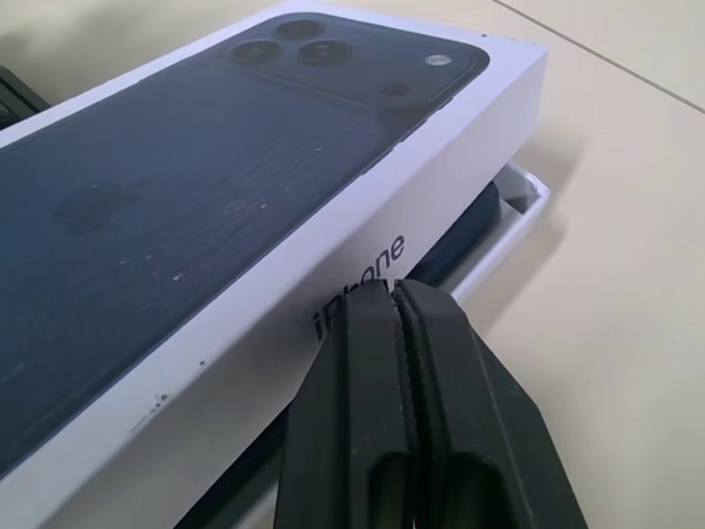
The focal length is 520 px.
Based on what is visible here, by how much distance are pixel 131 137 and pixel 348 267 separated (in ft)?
0.206

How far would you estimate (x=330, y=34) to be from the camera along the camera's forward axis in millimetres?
151

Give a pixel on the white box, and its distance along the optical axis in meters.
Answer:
(517, 217), 0.147 meters

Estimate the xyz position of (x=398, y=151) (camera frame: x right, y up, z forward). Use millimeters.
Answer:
(9, 23, 104)

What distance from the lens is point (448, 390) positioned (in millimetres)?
64

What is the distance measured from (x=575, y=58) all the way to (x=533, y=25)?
2.8 cm

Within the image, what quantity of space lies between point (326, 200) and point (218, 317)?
1.19 inches

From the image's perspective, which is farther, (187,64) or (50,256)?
(187,64)

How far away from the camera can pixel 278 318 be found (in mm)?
82

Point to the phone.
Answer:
[464, 232]

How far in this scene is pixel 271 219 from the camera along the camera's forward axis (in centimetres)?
9.3

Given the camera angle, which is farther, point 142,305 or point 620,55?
point 620,55

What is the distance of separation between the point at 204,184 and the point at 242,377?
0.136 feet

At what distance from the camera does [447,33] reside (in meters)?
0.144

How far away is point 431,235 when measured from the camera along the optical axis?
0.115 m

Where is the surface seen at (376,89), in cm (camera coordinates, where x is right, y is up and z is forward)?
(0.6, 4.2, 12.4)

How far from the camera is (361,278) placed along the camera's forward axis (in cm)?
9.8

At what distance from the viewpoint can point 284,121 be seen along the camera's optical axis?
0.117 m

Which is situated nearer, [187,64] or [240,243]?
[240,243]
